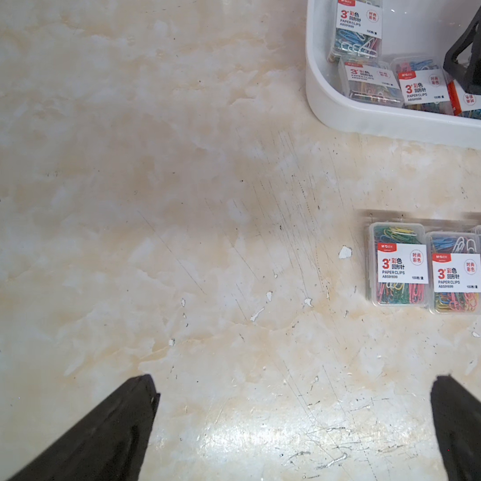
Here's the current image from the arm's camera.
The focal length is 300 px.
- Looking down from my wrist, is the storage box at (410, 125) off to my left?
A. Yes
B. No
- B
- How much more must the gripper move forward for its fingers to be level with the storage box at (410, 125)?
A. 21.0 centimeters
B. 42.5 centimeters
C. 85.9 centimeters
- A
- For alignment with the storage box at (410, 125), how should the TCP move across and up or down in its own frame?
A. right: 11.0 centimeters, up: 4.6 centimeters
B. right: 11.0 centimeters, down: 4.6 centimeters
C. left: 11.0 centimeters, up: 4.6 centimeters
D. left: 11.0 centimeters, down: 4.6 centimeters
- A
